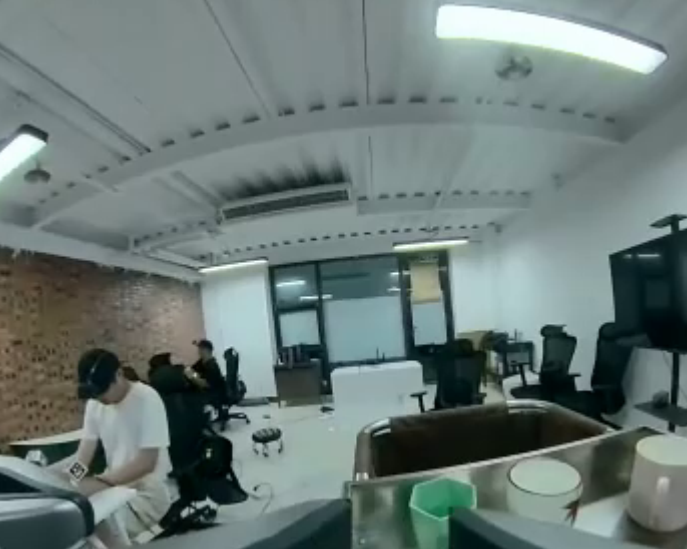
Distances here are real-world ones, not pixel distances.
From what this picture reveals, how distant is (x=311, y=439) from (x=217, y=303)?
2900 mm

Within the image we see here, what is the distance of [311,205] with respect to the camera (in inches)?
127.97

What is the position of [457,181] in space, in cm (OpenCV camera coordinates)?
(132.6, -117.1, 353.8)

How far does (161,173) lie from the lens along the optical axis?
251.8 cm

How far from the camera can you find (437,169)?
3265 mm

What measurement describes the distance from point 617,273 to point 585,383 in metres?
1.487

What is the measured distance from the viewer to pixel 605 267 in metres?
2.277

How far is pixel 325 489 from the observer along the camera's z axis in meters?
2.021

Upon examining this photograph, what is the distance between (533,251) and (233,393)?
15.338ft

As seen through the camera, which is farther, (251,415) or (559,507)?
(251,415)

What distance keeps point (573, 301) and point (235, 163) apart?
3.788 metres

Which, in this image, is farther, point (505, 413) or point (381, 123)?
point (381, 123)

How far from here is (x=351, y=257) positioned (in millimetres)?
4818

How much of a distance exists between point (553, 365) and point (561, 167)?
87.84 inches

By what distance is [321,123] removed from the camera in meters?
2.289

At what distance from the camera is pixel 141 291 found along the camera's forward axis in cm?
429.6

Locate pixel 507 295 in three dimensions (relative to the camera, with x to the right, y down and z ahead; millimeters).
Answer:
(2591, 238, 4381)

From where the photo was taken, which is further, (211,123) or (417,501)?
(211,123)

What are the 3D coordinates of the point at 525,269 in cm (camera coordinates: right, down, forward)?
(256.7, -18.2, 388.8)

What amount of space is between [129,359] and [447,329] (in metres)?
4.684

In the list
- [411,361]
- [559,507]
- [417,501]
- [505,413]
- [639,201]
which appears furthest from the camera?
[411,361]

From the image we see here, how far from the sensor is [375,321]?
4632mm

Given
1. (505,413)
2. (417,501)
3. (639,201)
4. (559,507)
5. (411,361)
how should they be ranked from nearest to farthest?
(559,507), (417,501), (505,413), (639,201), (411,361)
